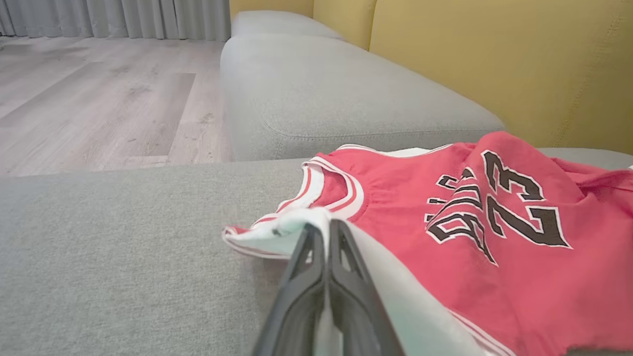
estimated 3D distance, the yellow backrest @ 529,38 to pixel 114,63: 243 centimetres
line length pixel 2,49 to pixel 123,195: 318 centimetres
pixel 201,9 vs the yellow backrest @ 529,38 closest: The yellow backrest @ 529,38
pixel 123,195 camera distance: 30 centimetres
